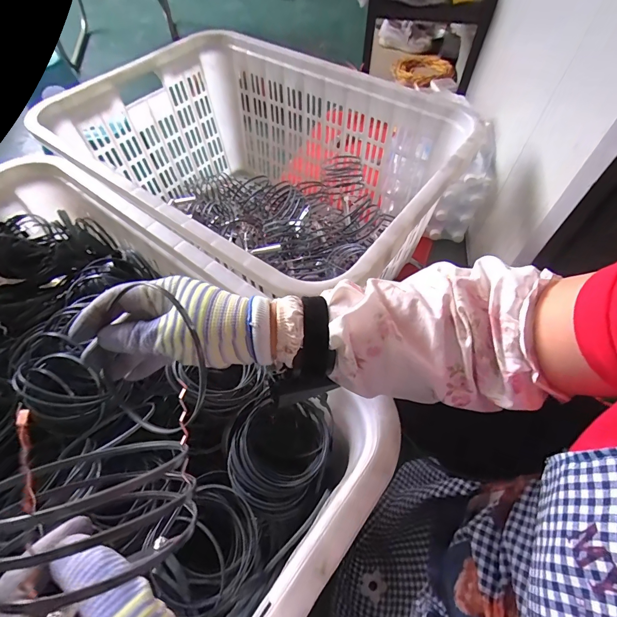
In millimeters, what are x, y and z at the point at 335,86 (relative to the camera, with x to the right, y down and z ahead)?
(62, -518, 819)

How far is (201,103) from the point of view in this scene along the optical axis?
1.01 m

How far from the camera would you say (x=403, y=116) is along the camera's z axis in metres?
0.79

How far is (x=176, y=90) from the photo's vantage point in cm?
93.5

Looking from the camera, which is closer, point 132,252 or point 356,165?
point 132,252

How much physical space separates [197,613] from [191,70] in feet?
3.67

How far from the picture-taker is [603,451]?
21.3cm

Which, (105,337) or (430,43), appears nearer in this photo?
(105,337)

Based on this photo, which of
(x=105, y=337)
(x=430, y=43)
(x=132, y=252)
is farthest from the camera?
(x=430, y=43)

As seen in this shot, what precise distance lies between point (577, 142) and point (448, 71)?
0.75m

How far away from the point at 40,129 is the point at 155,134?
0.31 m

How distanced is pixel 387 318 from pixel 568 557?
0.587ft

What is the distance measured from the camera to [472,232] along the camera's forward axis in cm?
101.7

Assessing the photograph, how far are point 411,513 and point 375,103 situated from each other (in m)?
0.81

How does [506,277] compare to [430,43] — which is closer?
[506,277]

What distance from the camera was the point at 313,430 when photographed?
0.52 metres

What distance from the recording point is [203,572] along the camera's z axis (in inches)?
15.27

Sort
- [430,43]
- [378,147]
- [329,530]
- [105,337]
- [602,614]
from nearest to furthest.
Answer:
[602,614] → [105,337] → [329,530] → [378,147] → [430,43]

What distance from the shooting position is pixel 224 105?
41.01 inches

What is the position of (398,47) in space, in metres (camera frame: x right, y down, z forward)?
(0.417, -1.212, 1.630)

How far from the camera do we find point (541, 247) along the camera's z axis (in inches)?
26.80

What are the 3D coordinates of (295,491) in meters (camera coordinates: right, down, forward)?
(-0.017, 0.237, 0.453)

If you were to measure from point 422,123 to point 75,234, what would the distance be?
2.493 ft
